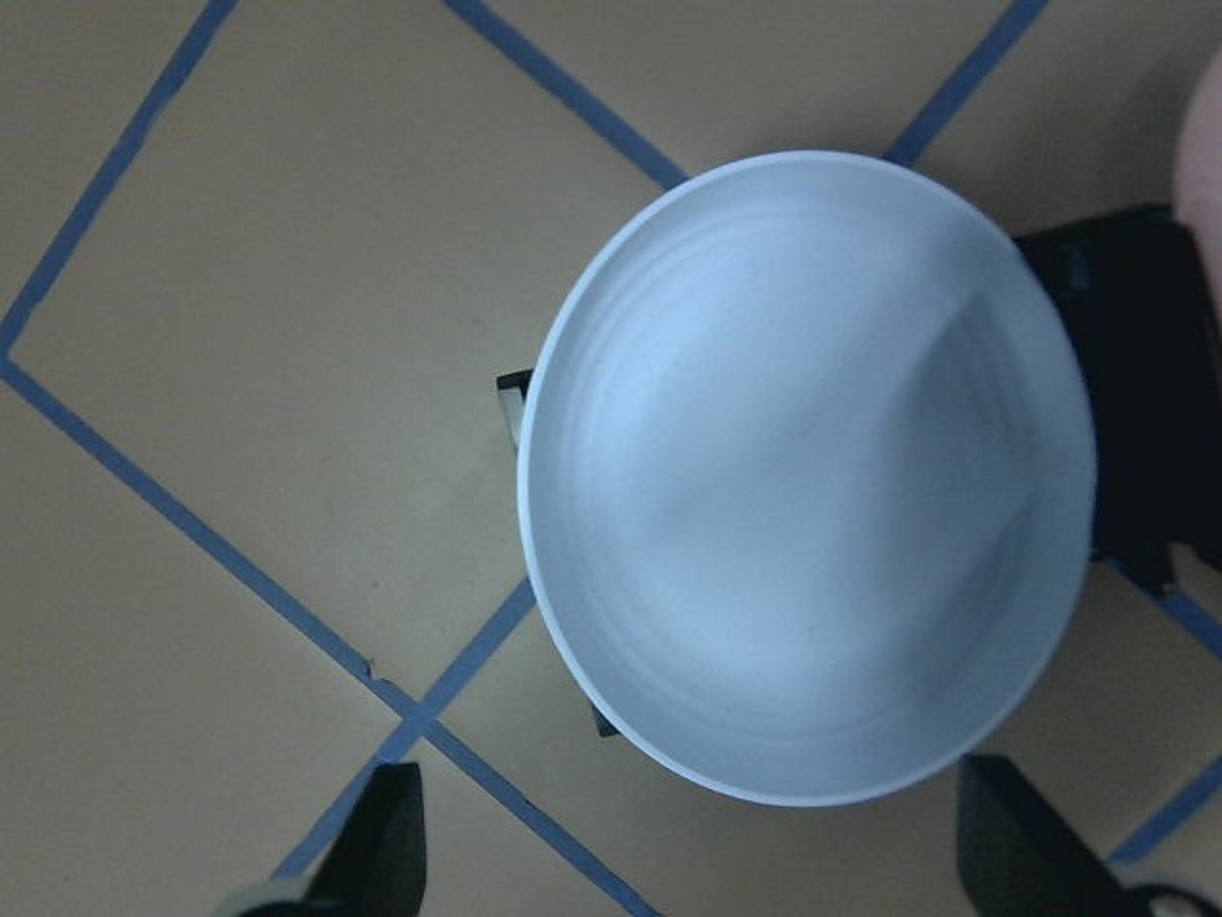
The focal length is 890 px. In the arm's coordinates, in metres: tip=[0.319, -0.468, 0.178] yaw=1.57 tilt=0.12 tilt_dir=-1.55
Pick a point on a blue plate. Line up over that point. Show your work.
Blue plate: pixel (802, 478)
Going straight down, the gripper lands at: (707, 578)
Error right in the image ≈ 0.033 m
Error up in the image ≈ 0.033 m
Image right, in the arm's axes = (cos(yaw), sin(yaw)) = (cos(1.57), sin(1.57)) = (0.001, 1.000)
Image up, in the arm's axes = (-sin(yaw), cos(yaw)) = (-1.000, 0.001)
Move = error right · image right + error up · image up = 0.033 · (0.001, 1.000) + 0.033 · (-1.000, 0.001) = (-0.033, 0.033) m
Target = tip + move = (0.319, -0.468) + (-0.033, 0.033) = (0.286, -0.435) m
Length of the move = √((-0.033)² + 0.033²) = 0.047 m
Already lined up (within 0.02 m)? 0.047 ≥ 0.02, so no
